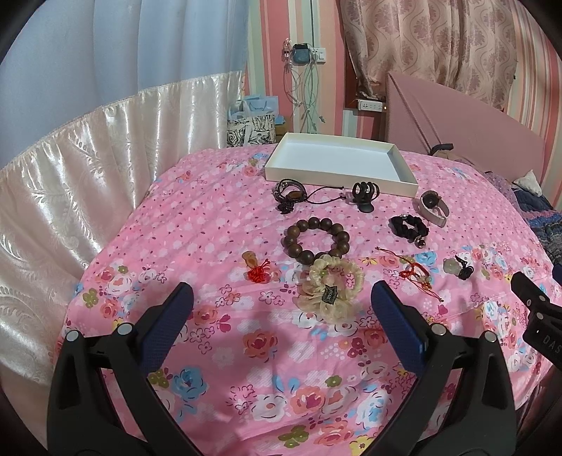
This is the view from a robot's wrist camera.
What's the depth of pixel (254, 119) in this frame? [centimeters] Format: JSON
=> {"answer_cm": 79.2}
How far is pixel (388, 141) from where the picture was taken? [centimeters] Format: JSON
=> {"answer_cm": 102.7}
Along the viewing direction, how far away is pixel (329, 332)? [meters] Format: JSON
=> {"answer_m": 0.209}
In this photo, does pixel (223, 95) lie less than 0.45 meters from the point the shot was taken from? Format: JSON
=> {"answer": false}
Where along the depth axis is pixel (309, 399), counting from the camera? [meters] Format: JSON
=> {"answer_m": 0.153}
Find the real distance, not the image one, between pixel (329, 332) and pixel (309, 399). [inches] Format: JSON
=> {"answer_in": 3.1}
